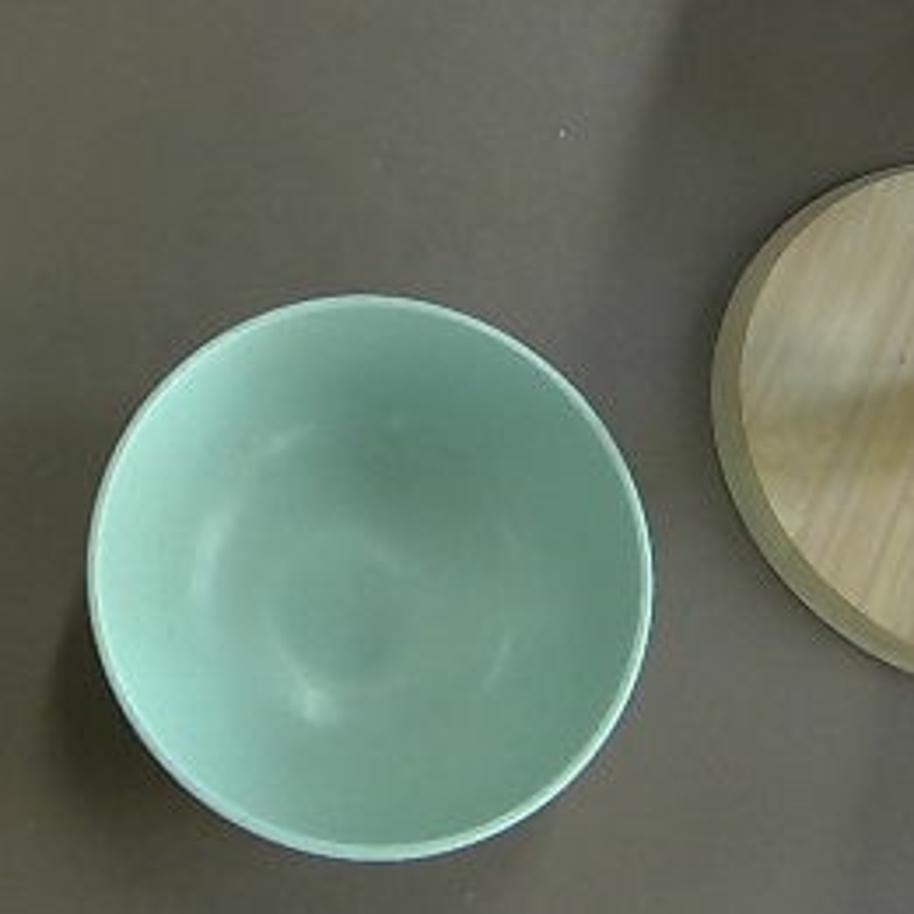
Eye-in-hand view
- the pale green bowl at (x=372, y=537) width: 133 mm
